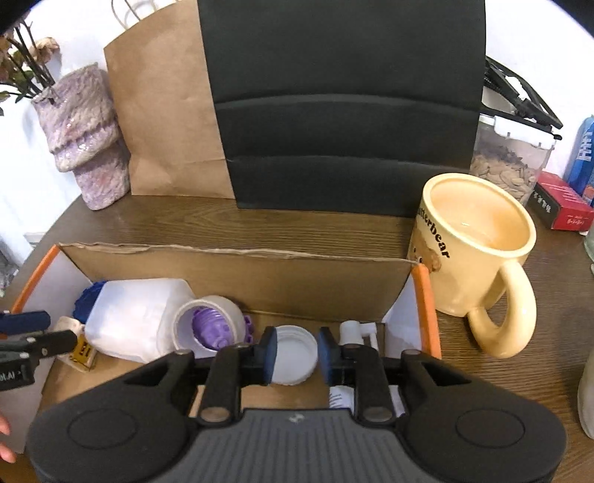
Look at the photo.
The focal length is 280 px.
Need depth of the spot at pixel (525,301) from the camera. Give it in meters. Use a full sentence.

The spot at pixel (525,301) has a depth from the camera of 0.125 m.

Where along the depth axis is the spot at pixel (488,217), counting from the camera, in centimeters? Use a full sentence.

In camera coordinates, the spot at pixel (488,217) has a depth of 19.1 cm.

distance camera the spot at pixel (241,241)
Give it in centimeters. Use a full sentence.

The spot at pixel (241,241) is at a depth of 28.0 cm.

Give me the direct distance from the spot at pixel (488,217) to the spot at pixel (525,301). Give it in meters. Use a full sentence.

The actual distance between the spot at pixel (488,217) and the spot at pixel (525,301) is close to 0.094 m.

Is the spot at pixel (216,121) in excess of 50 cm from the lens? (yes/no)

No

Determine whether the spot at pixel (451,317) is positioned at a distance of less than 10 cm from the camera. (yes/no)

No

